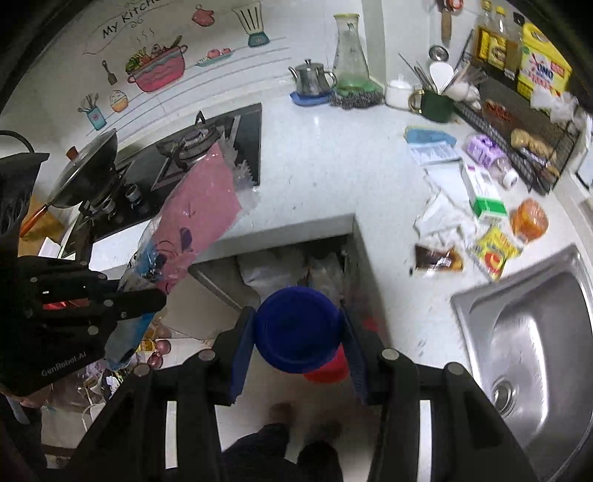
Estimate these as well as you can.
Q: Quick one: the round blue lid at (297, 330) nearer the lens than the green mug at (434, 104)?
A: Yep.
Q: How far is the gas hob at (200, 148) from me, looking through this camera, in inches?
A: The distance between the lens and the gas hob at (200, 148) is 16.5 inches.
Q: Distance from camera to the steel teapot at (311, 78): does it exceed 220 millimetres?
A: Yep.
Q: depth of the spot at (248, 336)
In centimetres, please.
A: The estimated depth of the spot at (248, 336) from the camera is 9.7 centimetres.
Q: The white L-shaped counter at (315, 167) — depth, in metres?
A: The white L-shaped counter at (315, 167) sits 0.358 metres from the camera.
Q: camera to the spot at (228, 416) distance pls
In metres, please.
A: In this image, the depth of the spot at (228, 416) is roughly 0.814 metres.
